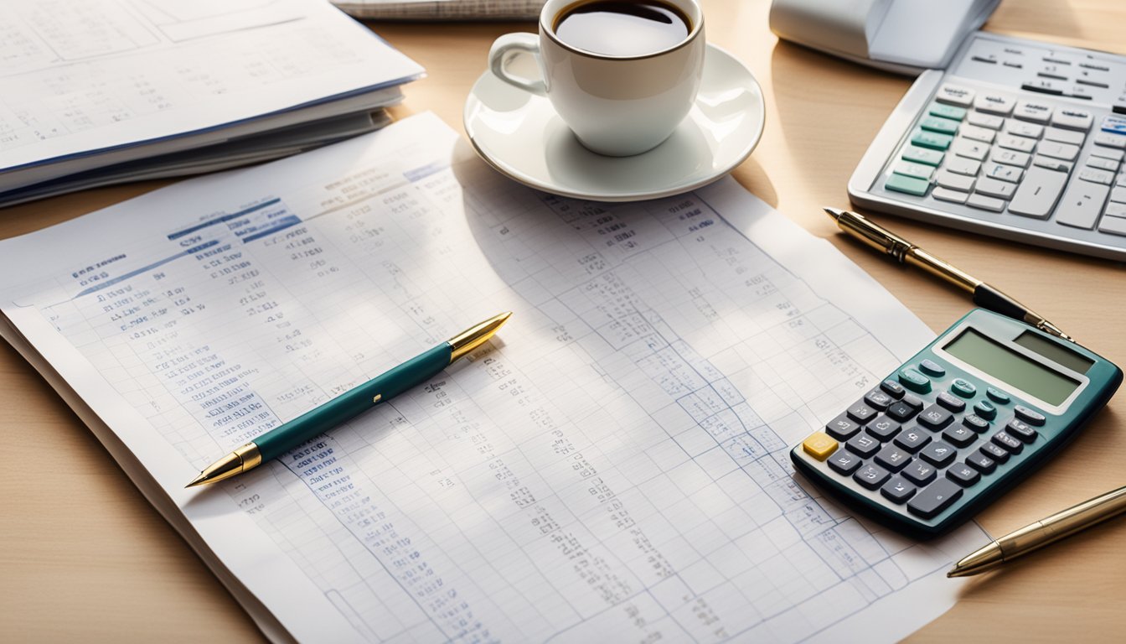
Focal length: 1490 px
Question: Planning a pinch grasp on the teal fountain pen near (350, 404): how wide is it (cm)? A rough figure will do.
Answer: 1

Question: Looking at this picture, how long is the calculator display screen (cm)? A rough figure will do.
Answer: 5

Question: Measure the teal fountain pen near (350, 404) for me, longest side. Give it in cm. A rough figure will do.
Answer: 15

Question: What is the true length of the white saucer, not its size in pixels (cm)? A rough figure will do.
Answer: 14

